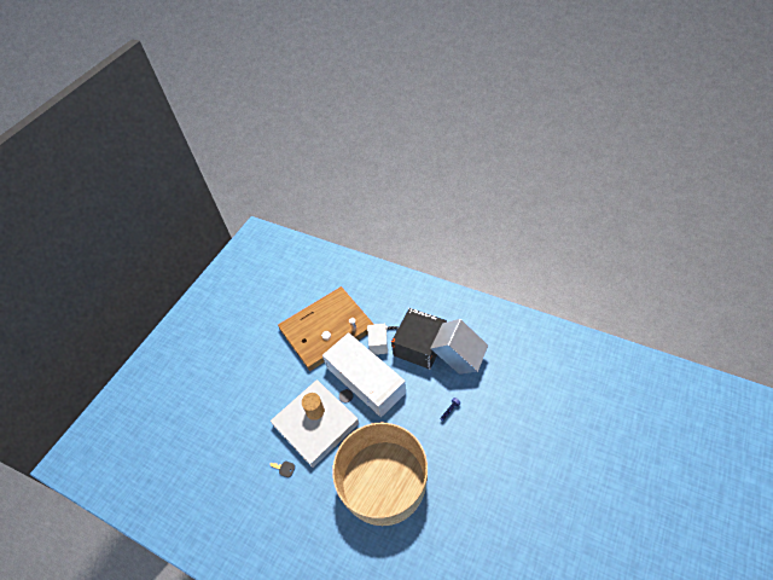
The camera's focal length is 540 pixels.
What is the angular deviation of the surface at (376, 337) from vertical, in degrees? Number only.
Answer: 89
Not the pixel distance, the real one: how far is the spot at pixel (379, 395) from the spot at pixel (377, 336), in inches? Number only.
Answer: 5
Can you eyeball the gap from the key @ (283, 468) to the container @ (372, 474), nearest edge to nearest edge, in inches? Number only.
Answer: 3
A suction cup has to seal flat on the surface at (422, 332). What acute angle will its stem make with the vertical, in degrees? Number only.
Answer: 0
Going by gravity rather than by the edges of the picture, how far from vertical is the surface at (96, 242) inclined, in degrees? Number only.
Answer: 0
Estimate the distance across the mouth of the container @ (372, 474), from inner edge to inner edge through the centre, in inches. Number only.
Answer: 5
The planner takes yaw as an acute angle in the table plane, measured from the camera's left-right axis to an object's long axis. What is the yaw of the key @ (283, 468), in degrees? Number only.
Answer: 20
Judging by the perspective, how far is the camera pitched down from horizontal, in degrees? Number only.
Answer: 53
